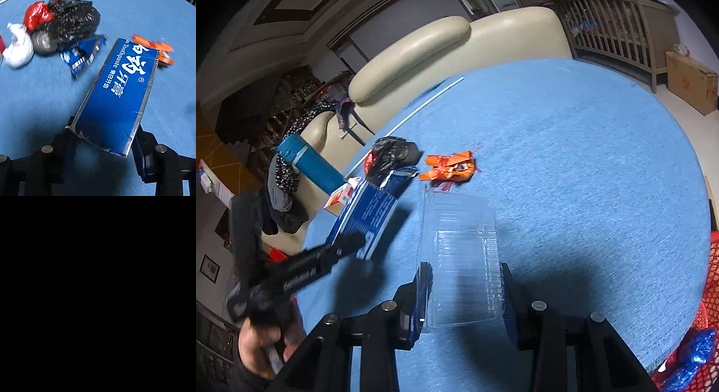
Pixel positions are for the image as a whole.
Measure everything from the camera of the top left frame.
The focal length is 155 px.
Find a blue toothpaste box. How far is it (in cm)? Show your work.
Pixel: (122, 89)
Edge pixels: (92, 85), (144, 106)
Apparent size = √((144 - 92)² + (106 - 85)²) = 56 px
Actual size ≈ 3.9 cm
Distance = focal length × actual size / apparent size = 155 × 3.9 / 56 = 10.8 cm
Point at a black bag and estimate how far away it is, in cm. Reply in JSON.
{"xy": [74, 19], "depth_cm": 20.3}
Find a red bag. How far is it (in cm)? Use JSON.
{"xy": [37, 13], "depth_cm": 21.1}
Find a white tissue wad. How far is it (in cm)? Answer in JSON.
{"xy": [19, 49], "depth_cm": 18.6}
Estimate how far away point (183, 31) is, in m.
0.310
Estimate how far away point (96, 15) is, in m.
0.220
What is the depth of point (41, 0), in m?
0.332
